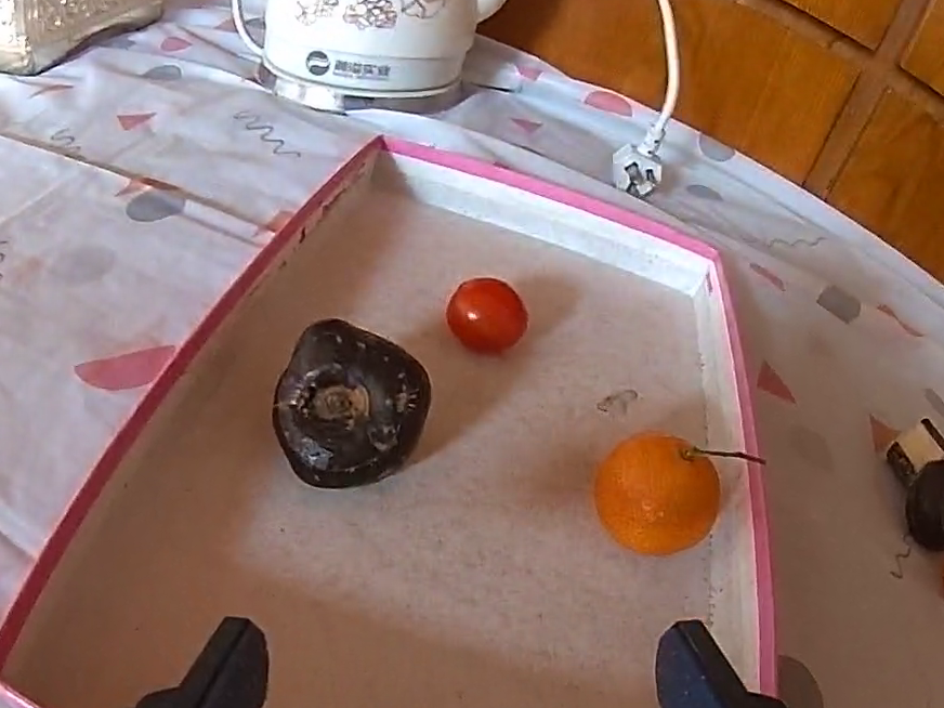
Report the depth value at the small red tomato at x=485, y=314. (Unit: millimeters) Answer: Depth: 241 mm.
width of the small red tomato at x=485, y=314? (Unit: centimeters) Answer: About 3.1 cm, judging by the image.
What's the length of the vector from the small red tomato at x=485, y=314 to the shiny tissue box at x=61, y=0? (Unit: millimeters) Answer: That's roughly 453 mm.
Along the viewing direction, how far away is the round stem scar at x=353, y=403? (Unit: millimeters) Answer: Approximately 190 mm.
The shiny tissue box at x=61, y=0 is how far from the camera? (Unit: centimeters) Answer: Its depth is about 35.9 cm.
